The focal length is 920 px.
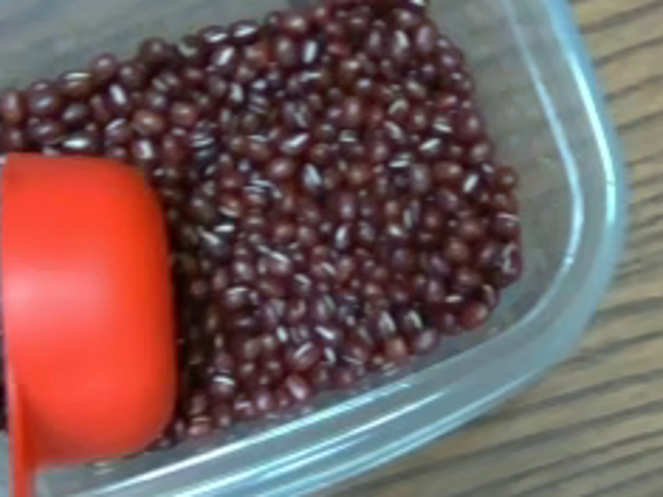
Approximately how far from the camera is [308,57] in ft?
0.743

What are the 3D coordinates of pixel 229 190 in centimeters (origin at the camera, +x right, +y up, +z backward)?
(-2.4, 1.3, -22.4)

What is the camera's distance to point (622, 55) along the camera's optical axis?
0.260 meters

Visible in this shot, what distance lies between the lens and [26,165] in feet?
0.588

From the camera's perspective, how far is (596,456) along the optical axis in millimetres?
240

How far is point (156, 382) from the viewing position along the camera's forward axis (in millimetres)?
173

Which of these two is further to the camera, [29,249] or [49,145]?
[49,145]

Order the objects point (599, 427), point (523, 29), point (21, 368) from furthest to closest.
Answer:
point (599, 427) → point (523, 29) → point (21, 368)

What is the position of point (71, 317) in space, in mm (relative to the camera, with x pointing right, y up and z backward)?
(-45, -12, -165)

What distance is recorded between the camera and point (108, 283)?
168mm

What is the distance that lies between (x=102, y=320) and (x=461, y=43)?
10.5 cm

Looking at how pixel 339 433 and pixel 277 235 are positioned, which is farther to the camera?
pixel 277 235

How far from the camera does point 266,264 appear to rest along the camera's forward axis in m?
0.220

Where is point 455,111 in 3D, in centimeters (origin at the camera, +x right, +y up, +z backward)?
(3.0, 3.2, -22.0)

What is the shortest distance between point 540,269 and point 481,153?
0.040 meters

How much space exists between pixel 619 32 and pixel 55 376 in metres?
0.182

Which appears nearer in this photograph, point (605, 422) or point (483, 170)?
point (483, 170)

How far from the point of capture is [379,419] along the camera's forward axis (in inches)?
6.85

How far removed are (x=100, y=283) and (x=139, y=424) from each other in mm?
28

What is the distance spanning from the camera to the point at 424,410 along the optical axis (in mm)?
173

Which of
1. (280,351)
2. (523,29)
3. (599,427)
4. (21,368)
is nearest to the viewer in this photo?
(21,368)

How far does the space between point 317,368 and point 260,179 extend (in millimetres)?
49
